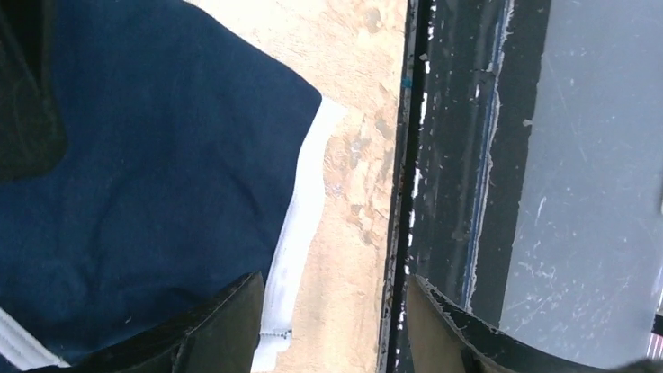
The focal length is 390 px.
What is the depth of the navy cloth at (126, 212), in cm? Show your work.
True span ≈ 14.1 cm
Opposite edges: (59, 354), (217, 23)
Apparent span = √((217 - 59)² + (354 - 23)²) = 367 px
Distance = focal length · true span / apparent span = 390 · 14.1 / 367 = 15.0 cm
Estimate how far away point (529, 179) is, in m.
0.306
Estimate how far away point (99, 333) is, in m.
0.152
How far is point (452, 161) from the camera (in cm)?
25.7
